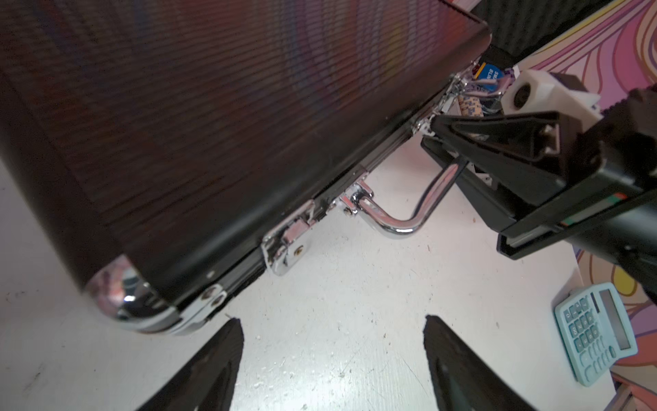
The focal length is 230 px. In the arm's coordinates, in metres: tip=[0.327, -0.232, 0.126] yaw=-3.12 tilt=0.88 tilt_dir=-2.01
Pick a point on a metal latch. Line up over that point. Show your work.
Metal latch: at (286, 241)
Going straight down, the gripper lands at: (263, 305)
Error right in the image: about -0.020 m (measured in the arm's xy plane; from this camera angle, the point appears right of the landing spot)
Error up in the image: about 0.033 m
Image right, in the arm's axes = (cos(yaw), sin(yaw)) = (cos(-3.12), sin(-3.12)) = (-1.000, -0.022)
Image up, in the arm's axes = (-sin(yaw), cos(yaw)) = (0.022, -1.000)
Move = error right * image right + error up * image up = -0.020 * (-1.000, -0.022) + 0.033 * (0.022, -1.000) = (0.021, -0.033) m
Target = tip + move = (0.327, -0.232) + (0.021, -0.033) = (0.348, -0.265) m
Length of the move = sqrt(0.021^2 + (-0.033)^2) = 0.039 m
Already lined up (within 0.02 m)? 0.039 >= 0.02, so no
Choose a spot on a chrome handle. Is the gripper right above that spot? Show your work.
Chrome handle: at (357, 197)
Going straight down, the gripper lands at: (263, 305)
Error right in the image: about 0.019 m
Error up in the image: about 0.059 m
Image right, in the arm's axes = (cos(yaw), sin(yaw)) = (cos(-3.12), sin(-3.12)) = (-1.000, -0.022)
Image up, in the arm's axes = (-sin(yaw), cos(yaw)) = (0.022, -1.000)
Move = error right * image right + error up * image up = 0.019 * (-1.000, -0.022) + 0.059 * (0.022, -1.000) = (-0.018, -0.059) m
Target = tip + move = (0.327, -0.232) + (-0.018, -0.059) = (0.309, -0.291) m
Length of the move = sqrt((-0.018)^2 + (-0.059)^2) = 0.062 m
Lined up (within 0.02 m)? 0.062 >= 0.02, so no
